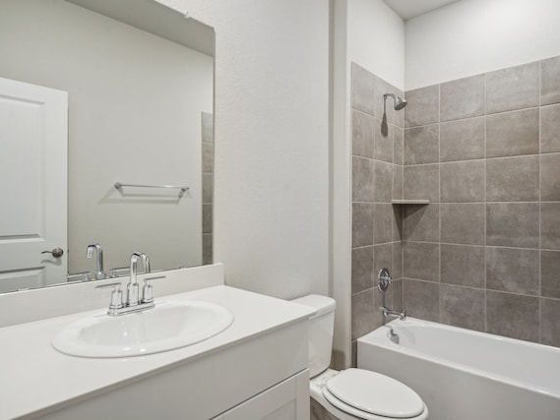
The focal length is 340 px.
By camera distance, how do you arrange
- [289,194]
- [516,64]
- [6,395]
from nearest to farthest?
[6,395], [289,194], [516,64]

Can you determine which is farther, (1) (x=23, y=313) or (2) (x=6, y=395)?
(1) (x=23, y=313)

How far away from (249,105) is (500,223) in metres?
1.74

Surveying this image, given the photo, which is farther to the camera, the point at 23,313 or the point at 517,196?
the point at 517,196

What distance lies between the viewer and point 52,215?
3.47ft

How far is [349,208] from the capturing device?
2.04 meters

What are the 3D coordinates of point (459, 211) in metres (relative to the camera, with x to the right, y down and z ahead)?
(1.22, 0.01, 2.32)

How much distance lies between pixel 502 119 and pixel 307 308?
6.21 feet

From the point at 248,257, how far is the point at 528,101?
1925 millimetres

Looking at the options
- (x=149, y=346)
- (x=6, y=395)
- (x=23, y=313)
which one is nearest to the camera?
(x=6, y=395)

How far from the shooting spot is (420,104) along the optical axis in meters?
2.50

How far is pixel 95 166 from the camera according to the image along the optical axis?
115 centimetres

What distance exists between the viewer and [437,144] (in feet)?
7.90

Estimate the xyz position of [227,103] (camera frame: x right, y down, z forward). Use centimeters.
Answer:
(-22, -46, 148)

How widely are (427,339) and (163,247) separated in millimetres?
1907

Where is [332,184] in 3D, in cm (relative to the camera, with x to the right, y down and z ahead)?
(32, -16, 210)

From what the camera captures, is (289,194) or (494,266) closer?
(289,194)

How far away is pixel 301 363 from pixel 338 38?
183 cm

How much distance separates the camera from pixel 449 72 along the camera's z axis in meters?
2.38

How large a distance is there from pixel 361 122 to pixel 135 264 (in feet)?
5.21

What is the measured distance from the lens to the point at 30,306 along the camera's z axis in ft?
3.20

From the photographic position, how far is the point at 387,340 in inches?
83.8

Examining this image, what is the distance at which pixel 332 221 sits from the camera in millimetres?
2099
